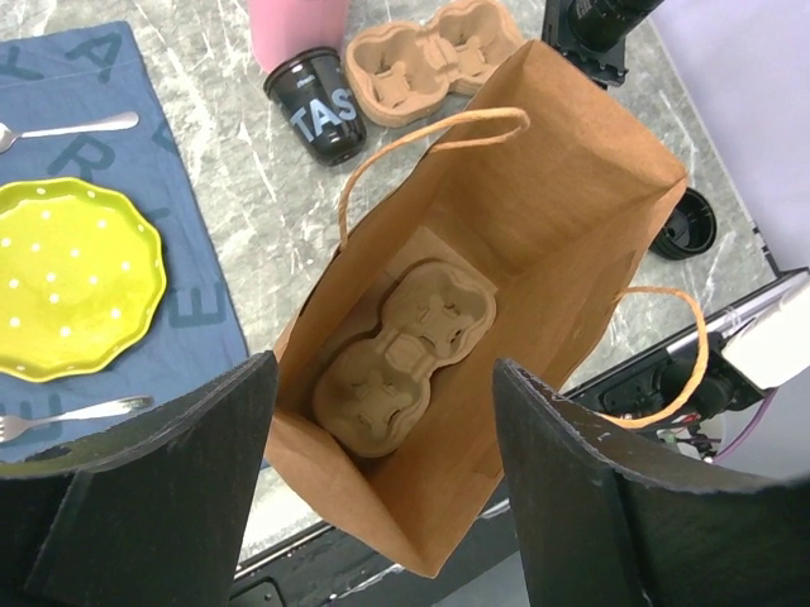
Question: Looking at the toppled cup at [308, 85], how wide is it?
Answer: approx. 7.1cm

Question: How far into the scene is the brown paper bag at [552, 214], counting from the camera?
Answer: approx. 39.3cm

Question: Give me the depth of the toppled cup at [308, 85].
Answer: approx. 49.7cm

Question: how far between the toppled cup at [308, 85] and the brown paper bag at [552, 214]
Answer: approx. 28.1cm

